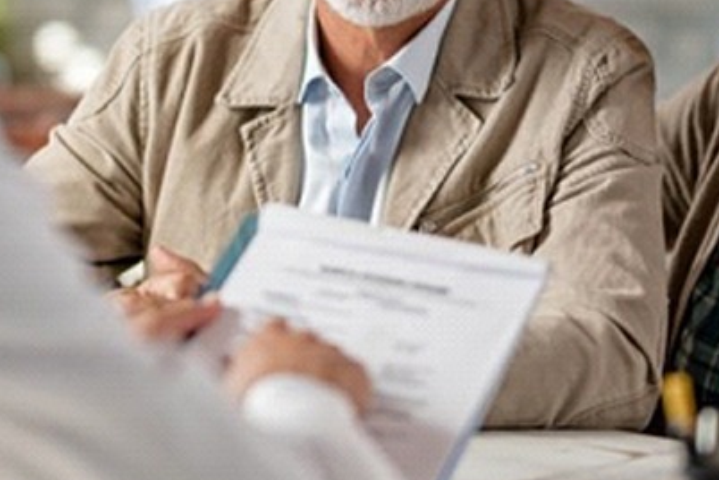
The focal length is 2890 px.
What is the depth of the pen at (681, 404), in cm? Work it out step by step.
Edges: (676, 371), (683, 438)
Actual size parallel to the image plane ≈ 3.9 cm
Size in the image = √((683 − 676)² + (438 − 371)²) = 67 px
Depth = focal length × actual size ÷ size in the image = 2890 × 3.9 ÷ 67 = 168.2 cm
